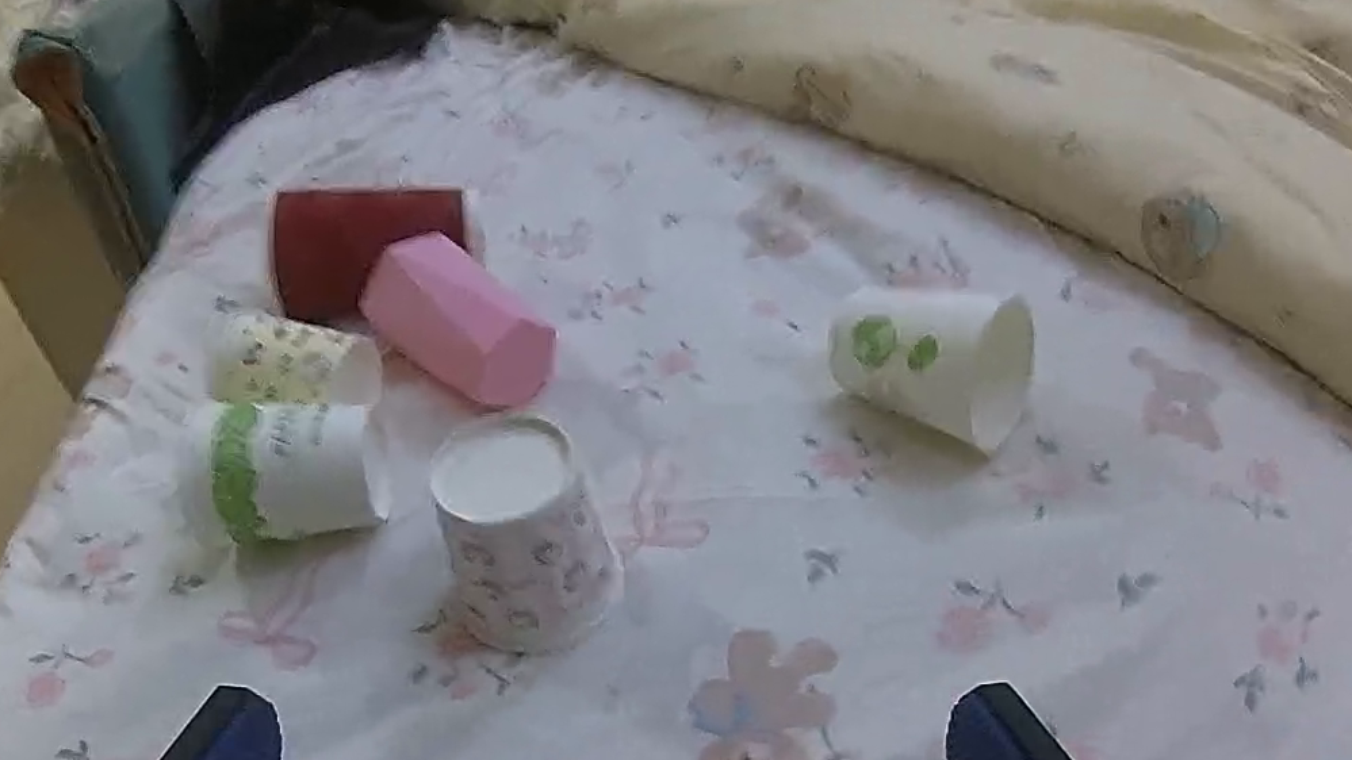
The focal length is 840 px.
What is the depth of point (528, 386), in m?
0.413
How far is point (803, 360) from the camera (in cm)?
41.3
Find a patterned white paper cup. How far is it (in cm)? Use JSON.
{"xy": [536, 570], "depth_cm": 28.9}
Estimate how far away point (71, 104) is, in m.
0.519
